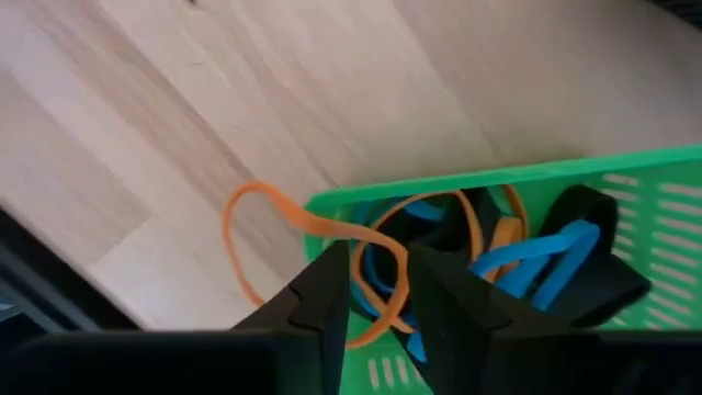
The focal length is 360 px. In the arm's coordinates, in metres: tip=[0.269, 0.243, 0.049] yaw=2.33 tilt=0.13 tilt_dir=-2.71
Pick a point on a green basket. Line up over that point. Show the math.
Green basket: at (652, 179)
Going straight down, the gripper lands at: (369, 212)
Error right in the picture ≈ 0.118 m
Error up in the picture ≈ 0.017 m
Picture right, in the arm's axes = (cos(yaw), sin(yaw)) = (cos(2.33), sin(2.33)) = (-0.688, 0.725)
Picture up, in the arm's axes = (-sin(yaw), cos(yaw)) = (-0.725, -0.688)
Move = error right * picture right + error up * picture up = 0.118 * (-0.688, 0.725) + 0.017 * (-0.725, -0.688) = (-0.094, 0.074) m
New position = tip + move = (0.269, 0.243) + (-0.094, 0.074) = (0.175, 0.317) m
Length of the move = sqrt((-0.094)^2 + 0.074^2) = 0.120 m
Lined up to begin with (within 0.02 m)? 0.120 >= 0.02, so no
